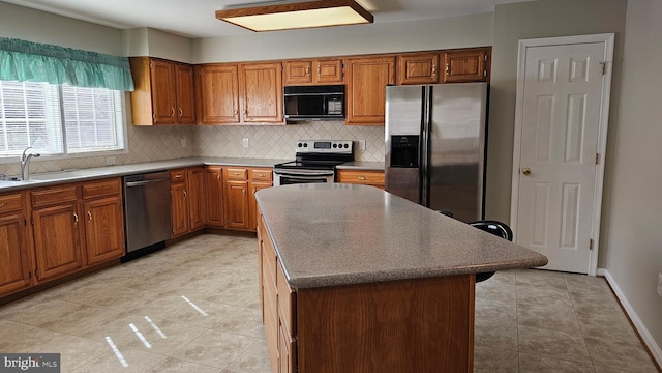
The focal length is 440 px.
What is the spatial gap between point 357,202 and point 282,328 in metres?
1.09

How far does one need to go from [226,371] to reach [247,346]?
276 millimetres

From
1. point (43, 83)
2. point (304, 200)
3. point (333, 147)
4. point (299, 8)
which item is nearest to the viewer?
point (304, 200)

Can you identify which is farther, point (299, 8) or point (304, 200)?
point (299, 8)

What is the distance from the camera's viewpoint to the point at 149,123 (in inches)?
194

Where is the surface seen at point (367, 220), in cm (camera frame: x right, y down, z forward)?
(18, 16, 216)

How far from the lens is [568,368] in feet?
8.12

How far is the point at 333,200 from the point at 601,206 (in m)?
2.59

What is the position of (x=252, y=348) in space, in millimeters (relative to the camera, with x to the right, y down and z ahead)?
(-475, 984, 2684)

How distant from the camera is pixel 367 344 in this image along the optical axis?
1.51 metres

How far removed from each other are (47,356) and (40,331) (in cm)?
38

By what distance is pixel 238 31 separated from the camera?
5.12 m

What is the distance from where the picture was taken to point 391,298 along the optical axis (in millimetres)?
1502

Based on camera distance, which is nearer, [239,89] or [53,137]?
[53,137]

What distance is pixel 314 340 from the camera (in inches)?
57.7

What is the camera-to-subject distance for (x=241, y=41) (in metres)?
5.29

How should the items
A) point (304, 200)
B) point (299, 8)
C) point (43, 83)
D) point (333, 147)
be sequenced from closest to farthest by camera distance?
point (304, 200)
point (299, 8)
point (43, 83)
point (333, 147)

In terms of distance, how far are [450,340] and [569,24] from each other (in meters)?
3.31

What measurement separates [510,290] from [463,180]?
3.34 ft

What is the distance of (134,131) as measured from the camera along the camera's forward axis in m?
5.06

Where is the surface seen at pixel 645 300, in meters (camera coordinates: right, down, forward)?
(1.96, 0.71, 2.75)

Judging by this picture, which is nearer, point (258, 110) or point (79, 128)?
point (79, 128)

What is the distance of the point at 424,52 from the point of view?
4516mm
